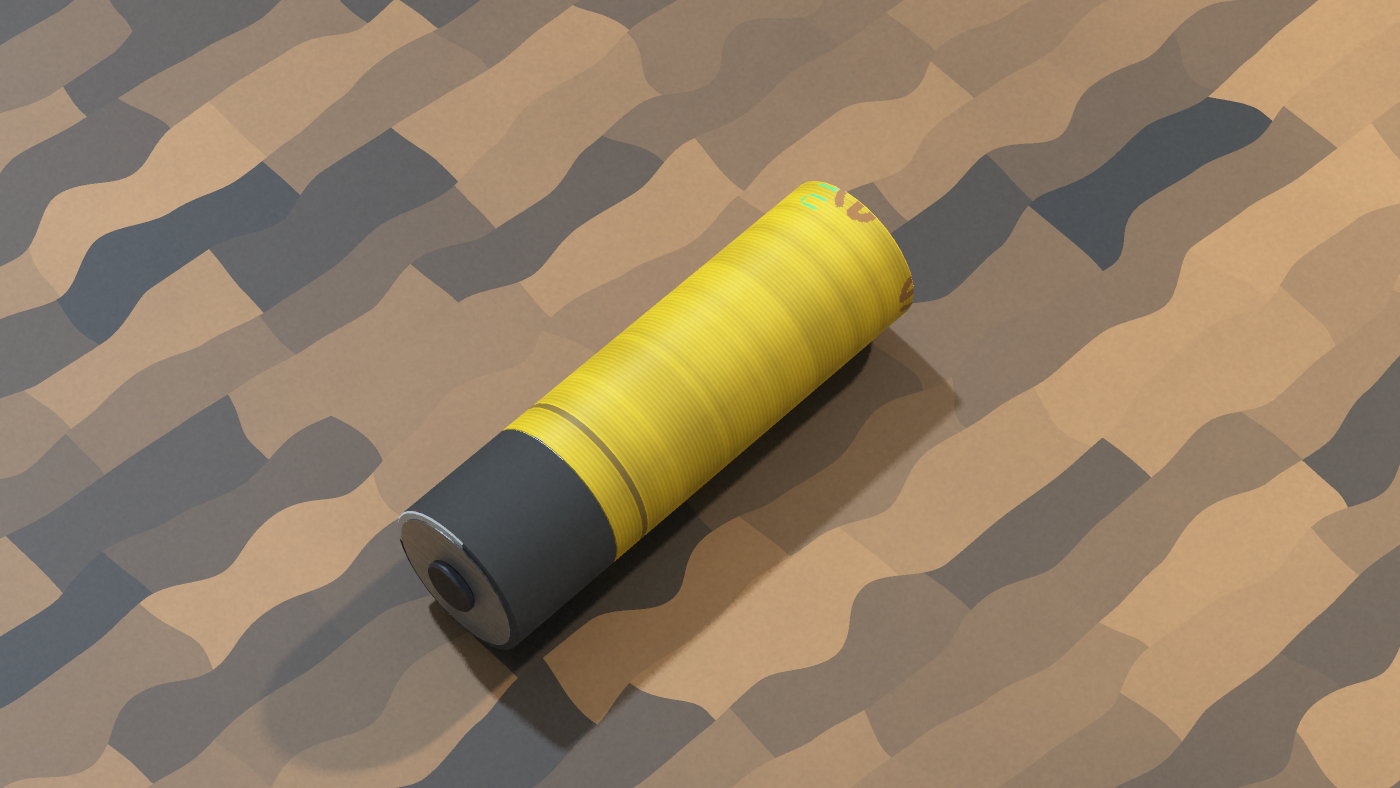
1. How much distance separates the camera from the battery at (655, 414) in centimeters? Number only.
46.3
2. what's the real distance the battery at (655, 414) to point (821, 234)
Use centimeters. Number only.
3.3
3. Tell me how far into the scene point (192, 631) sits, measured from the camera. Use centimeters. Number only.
47.0
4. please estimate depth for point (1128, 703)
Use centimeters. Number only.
46.3
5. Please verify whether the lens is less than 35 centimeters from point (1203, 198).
No.
